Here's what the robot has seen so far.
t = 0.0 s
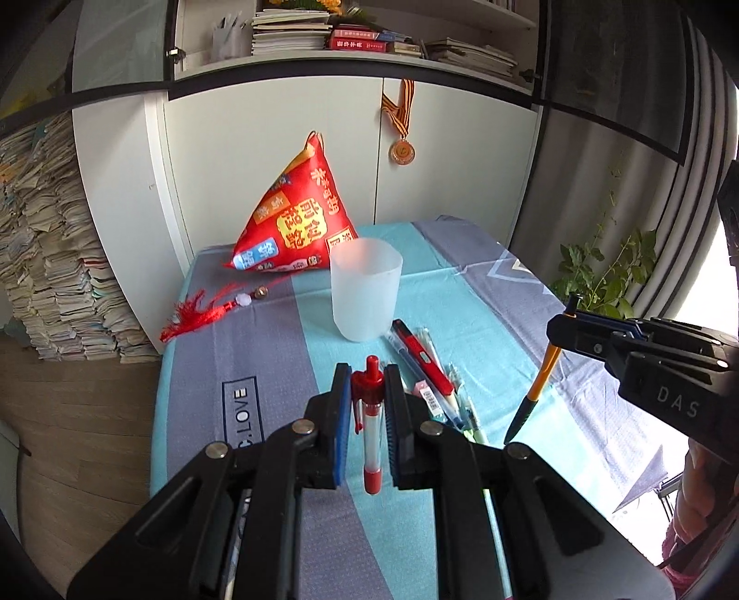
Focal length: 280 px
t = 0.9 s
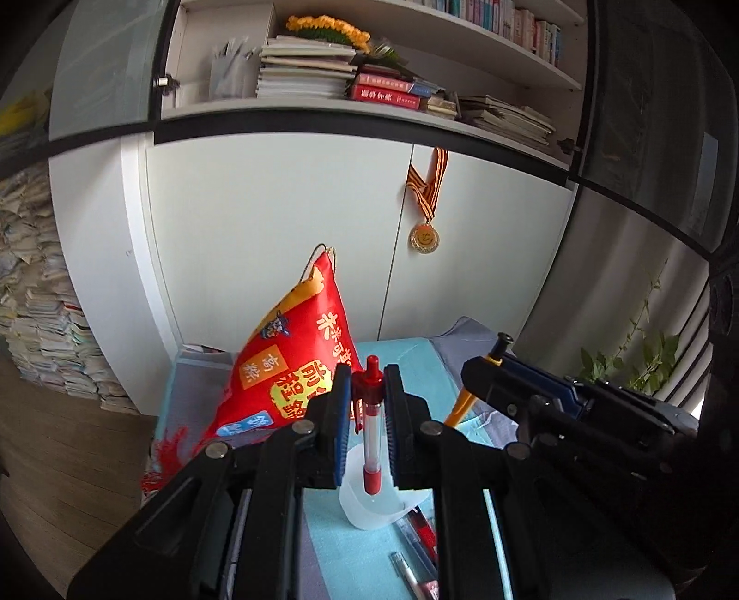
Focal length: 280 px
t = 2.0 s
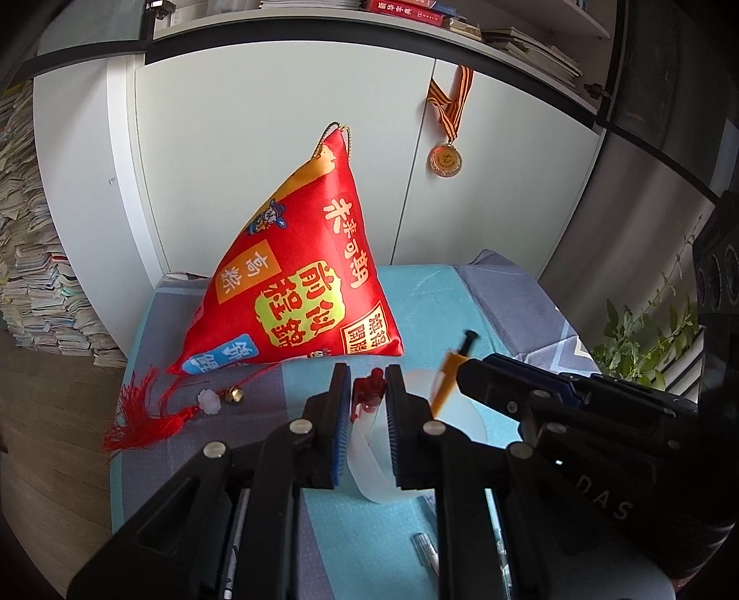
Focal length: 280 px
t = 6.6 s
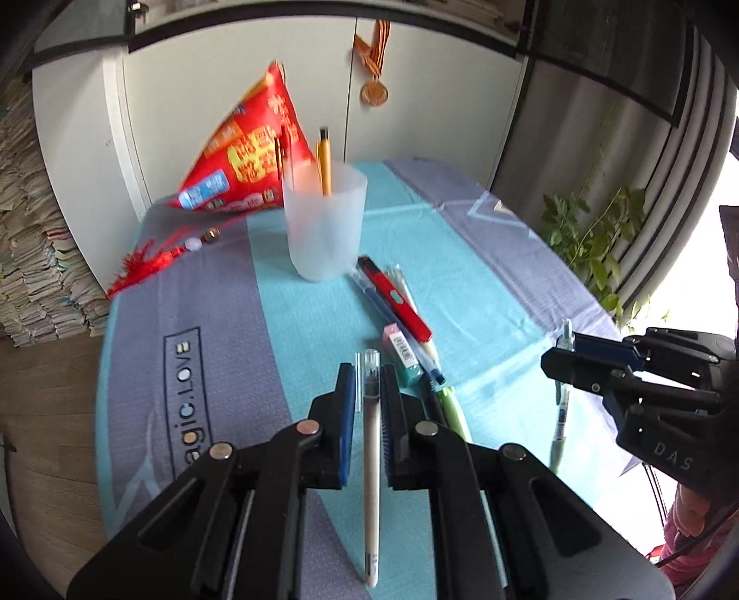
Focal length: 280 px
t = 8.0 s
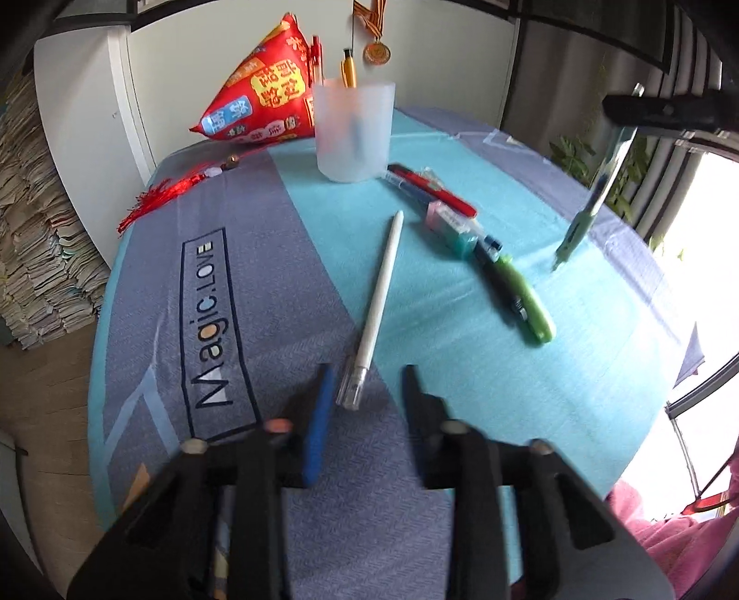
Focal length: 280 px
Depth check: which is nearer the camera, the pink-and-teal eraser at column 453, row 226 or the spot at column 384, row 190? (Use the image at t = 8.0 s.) the pink-and-teal eraser at column 453, row 226
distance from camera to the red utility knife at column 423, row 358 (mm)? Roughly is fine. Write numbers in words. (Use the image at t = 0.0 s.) two hundred ninety millimetres
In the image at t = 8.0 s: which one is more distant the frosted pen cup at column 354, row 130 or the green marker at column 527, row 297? the frosted pen cup
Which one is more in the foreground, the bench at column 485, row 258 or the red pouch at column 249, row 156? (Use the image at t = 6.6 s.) the red pouch
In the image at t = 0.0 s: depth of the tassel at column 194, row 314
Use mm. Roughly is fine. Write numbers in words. three hundred twenty-one millimetres
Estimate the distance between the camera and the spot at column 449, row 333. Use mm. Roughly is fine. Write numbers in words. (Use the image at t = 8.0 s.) one hundred fifty-two millimetres
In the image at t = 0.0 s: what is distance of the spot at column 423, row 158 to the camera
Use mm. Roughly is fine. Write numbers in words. six hundred seventy-five millimetres
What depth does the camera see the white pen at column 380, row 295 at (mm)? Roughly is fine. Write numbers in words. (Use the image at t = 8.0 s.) one hundred sixty-two millimetres
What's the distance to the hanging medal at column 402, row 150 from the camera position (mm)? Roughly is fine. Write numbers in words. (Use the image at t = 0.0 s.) six hundred thirty-three millimetres
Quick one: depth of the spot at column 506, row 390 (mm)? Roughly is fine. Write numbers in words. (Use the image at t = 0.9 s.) one hundred five millimetres
